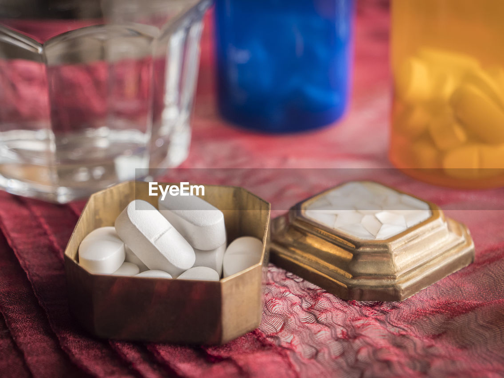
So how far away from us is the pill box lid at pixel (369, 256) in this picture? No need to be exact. The depth is 0.20 meters.
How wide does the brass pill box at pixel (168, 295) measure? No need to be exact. Approximately 0.04 meters.
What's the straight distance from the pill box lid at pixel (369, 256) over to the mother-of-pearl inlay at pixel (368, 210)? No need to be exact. Estimated: 0.02 meters.
